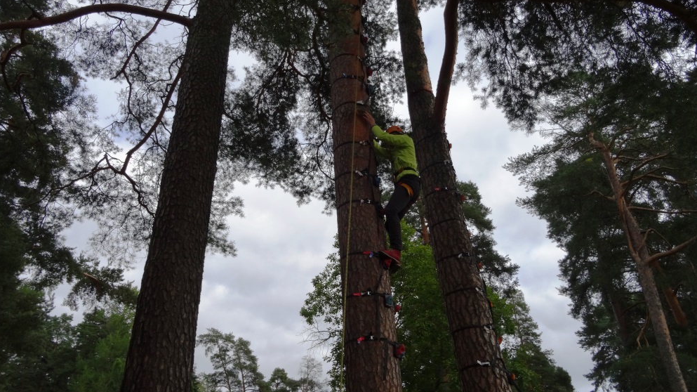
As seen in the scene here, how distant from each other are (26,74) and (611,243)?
16.6 m

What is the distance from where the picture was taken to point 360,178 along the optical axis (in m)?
3.72

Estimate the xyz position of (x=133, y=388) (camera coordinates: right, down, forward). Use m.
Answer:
(-1.44, 1.28, 2.84)

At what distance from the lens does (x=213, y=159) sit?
4.13m

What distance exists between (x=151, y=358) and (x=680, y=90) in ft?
18.8

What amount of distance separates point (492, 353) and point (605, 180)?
12917mm

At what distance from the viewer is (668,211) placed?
426 inches

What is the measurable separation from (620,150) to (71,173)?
1406cm

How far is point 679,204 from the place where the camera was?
13.1 meters

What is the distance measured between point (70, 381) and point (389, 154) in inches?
1246

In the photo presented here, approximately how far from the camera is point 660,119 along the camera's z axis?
216 inches

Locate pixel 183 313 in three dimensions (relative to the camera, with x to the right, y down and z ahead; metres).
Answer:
(-1.26, 0.90, 3.25)

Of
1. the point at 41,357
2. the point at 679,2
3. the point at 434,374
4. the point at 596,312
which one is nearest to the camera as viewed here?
the point at 679,2

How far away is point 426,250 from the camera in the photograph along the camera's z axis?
13.1 meters

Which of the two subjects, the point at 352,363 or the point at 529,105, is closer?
the point at 352,363

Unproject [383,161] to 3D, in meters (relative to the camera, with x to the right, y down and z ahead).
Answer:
(0.64, -0.63, 7.74)

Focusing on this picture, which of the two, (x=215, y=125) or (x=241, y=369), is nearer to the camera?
(x=215, y=125)

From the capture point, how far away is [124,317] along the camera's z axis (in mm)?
28516

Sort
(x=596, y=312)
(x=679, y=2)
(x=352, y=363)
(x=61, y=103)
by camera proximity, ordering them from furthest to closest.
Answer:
(x=596, y=312)
(x=61, y=103)
(x=679, y=2)
(x=352, y=363)

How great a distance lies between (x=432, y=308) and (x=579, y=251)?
24.7ft

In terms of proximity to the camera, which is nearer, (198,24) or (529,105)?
(198,24)

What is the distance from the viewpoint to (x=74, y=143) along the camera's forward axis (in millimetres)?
7608

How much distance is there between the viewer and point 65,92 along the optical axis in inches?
287
